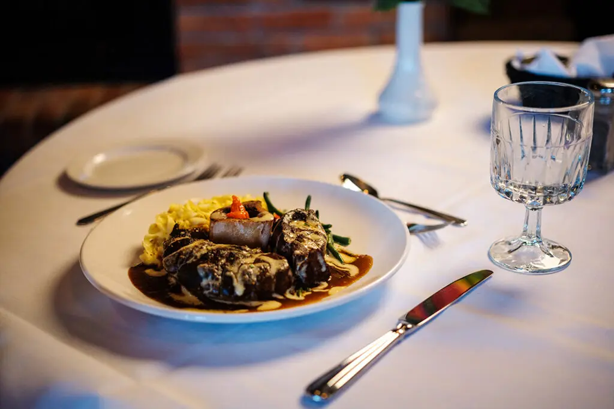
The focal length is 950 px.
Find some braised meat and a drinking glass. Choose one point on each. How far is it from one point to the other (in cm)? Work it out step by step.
Braised meat: pixel (229, 271), depth ≈ 69.1 cm
Drinking glass: pixel (538, 164), depth ≈ 76.7 cm
Difference across the image ≈ 25.7 cm
Depth difference = 76.7 - 69.1 = 7.6 cm
Distance = sqrt(difference across the image^2 + depth difference^2) = sqrt(25.7^2 + 7.6^2) = 26.8 cm
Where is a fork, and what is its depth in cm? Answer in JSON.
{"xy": [201, 176], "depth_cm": 98.2}
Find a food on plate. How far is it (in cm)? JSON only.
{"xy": [244, 256], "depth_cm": 70.5}
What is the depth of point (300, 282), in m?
0.718
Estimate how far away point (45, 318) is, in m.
0.721
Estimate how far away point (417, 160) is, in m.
1.012
